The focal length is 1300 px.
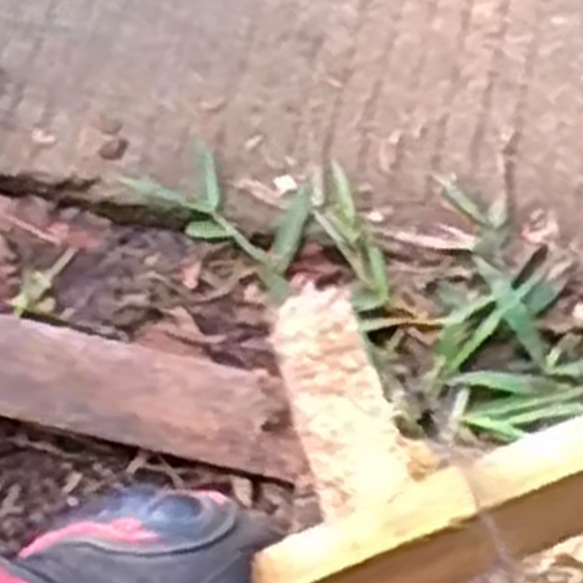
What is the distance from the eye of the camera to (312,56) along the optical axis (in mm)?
883

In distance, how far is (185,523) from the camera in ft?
1.607

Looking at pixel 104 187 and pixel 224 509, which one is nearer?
pixel 224 509

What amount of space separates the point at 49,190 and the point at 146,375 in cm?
15.5

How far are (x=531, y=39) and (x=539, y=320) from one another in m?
0.210

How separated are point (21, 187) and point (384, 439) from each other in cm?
37.7

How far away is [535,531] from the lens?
527mm

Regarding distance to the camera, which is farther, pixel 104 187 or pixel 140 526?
pixel 104 187

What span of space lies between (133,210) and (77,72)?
0.113 meters

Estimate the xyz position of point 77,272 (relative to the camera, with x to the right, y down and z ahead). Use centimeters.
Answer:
(-14.1, -1.3, 85.1)

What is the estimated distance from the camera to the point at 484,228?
2.702 ft

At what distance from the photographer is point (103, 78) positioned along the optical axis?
88.5 centimetres

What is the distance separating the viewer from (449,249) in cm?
82.1

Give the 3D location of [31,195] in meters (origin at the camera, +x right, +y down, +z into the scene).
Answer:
(-0.173, -0.064, 0.862)

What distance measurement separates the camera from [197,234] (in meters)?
0.836

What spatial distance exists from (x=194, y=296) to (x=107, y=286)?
5.8 cm

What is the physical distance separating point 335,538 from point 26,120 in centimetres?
46.8

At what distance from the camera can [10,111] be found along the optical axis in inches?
34.16

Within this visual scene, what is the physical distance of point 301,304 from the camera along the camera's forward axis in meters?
0.625

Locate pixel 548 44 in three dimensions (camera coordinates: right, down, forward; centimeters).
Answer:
(17.4, -16.7, 88.7)
